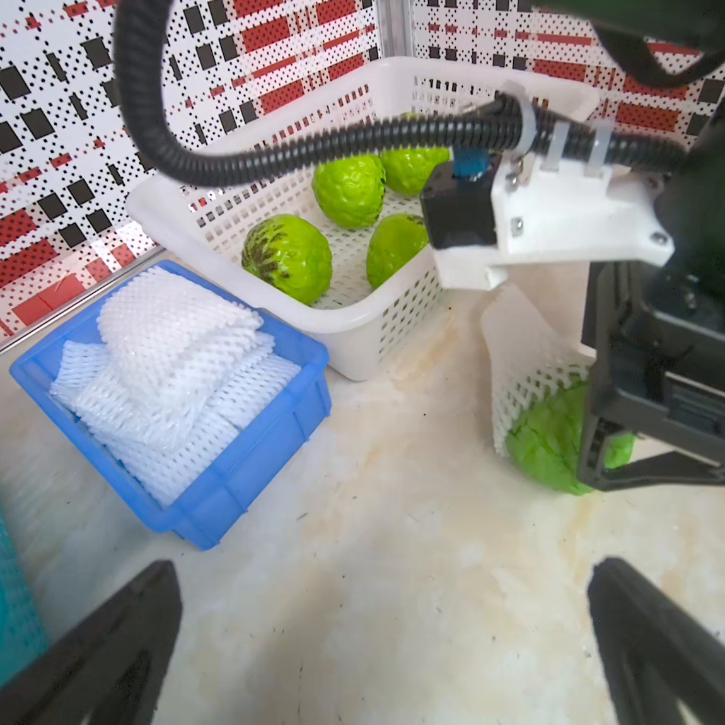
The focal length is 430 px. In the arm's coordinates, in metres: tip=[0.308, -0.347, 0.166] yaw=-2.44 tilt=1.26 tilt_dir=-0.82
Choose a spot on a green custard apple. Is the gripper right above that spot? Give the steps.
Green custard apple: pixel (287, 253)
Going straight down, the gripper lands at: (430, 696)
Gap right in the picture ≈ -0.085 m
Gap up in the picture ≈ 0.243 m
Picture right, in the arm's axes = (cos(yaw), sin(yaw)) = (cos(-2.44), sin(-2.44)) = (-0.764, -0.645)
Picture up, in the arm's axes = (-sin(yaw), cos(yaw)) = (0.645, -0.764)
Move = gap right × picture right + gap up × picture up = -0.085 × (-0.764, -0.645) + 0.243 × (0.645, -0.764) = (0.222, -0.131) m
New position = tip + move = (0.308, -0.347) + (0.222, -0.131) = (0.530, -0.478) m
Distance to move = √(0.222² + (-0.131)²) = 0.258 m
Lined up (within 0.02 m)? 0.258 ≥ 0.02, so no
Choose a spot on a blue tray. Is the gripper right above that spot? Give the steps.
Blue tray: pixel (236, 476)
Going straight down, the gripper lands at: (430, 696)
Gap right in the picture ≈ -0.102 m
Gap up in the picture ≈ 0.091 m
Picture right, in the arm's axes = (cos(yaw), sin(yaw)) = (cos(-2.44), sin(-2.44)) = (-0.764, -0.645)
Picture up, in the arm's axes = (-sin(yaw), cos(yaw)) = (0.645, -0.764)
Move = gap right × picture right + gap up × picture up = -0.102 × (-0.764, -0.645) + 0.091 × (0.645, -0.764) = (0.137, -0.004) m
New position = tip + move = (0.308, -0.347) + (0.137, -0.004) = (0.445, -0.351) m
Distance to move = √(0.137² + (-0.004)²) = 0.137 m
Lined up (within 0.02 m)? 0.137 ≥ 0.02, so no
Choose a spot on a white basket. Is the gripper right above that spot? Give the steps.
White basket: pixel (198, 222)
Going straight down, the gripper lands at: (430, 696)
Gap right in the picture ≈ -0.182 m
Gap up in the picture ≈ 0.316 m
Picture right, in the arm's axes = (cos(yaw), sin(yaw)) = (cos(-2.44), sin(-2.44)) = (-0.764, -0.645)
Picture up, in the arm's axes = (-sin(yaw), cos(yaw)) = (0.645, -0.764)
Move = gap right × picture right + gap up × picture up = -0.182 × (-0.764, -0.645) + 0.316 × (0.645, -0.764) = (0.343, -0.124) m
New position = tip + move = (0.308, -0.347) + (0.343, -0.124) = (0.651, -0.471) m
Distance to move = √(0.343² + (-0.124)²) = 0.365 m
Lined up (within 0.02 m)? 0.365 ≥ 0.02, so no
